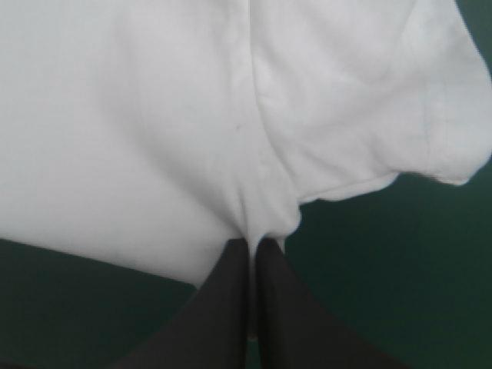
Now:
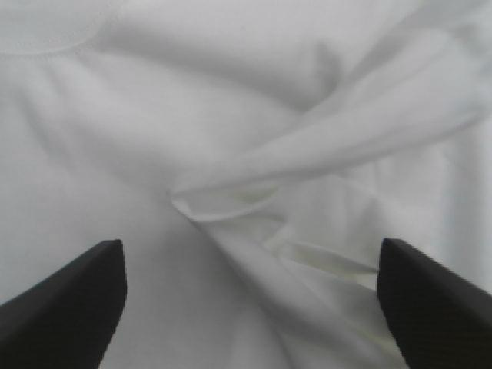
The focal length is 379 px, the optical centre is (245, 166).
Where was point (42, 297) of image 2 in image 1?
on the gripper
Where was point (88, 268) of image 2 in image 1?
on the gripper
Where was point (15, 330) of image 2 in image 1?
on the gripper
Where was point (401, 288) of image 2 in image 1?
on the gripper
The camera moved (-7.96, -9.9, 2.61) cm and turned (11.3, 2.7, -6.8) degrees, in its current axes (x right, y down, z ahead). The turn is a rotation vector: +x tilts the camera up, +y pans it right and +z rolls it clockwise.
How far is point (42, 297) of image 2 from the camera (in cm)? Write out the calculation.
Match in image 1: it moves with the camera, so can't triangulate
Depth by eye: about 8.4 cm
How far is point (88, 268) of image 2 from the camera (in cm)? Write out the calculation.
Match in image 1: it moves with the camera, so can't triangulate
Depth by eye: about 9.8 cm
